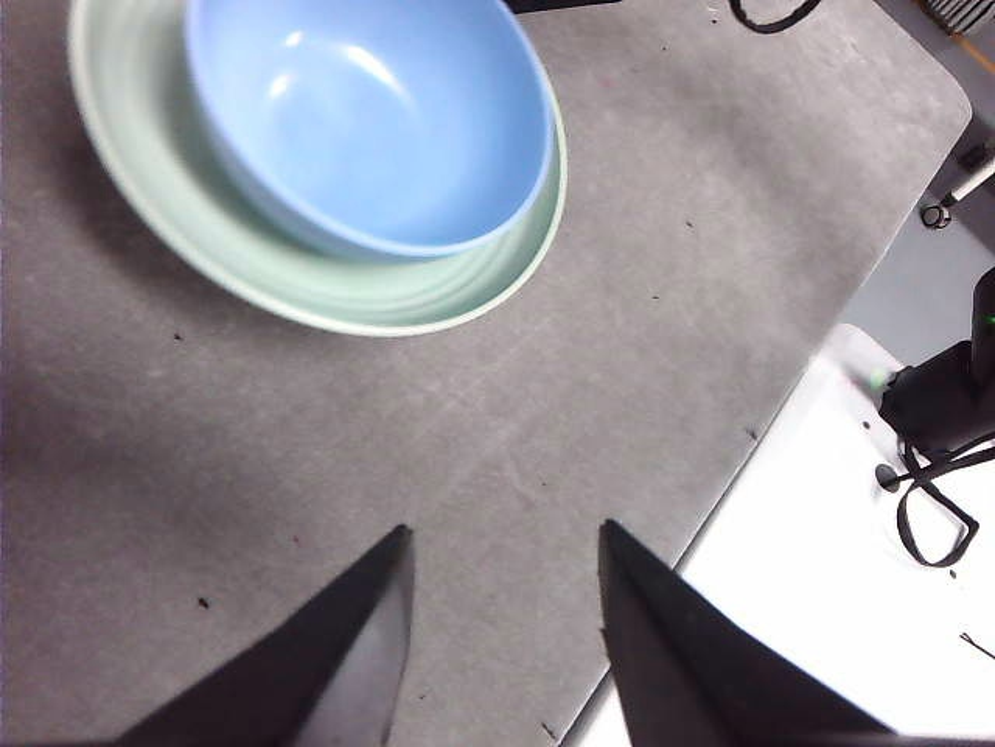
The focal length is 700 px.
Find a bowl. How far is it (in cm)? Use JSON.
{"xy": [381, 125], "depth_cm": 36.3}
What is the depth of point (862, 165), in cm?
63.2
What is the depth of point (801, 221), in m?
0.561
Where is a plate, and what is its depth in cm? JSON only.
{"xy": [126, 42], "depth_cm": 31.6}
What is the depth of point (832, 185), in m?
0.600
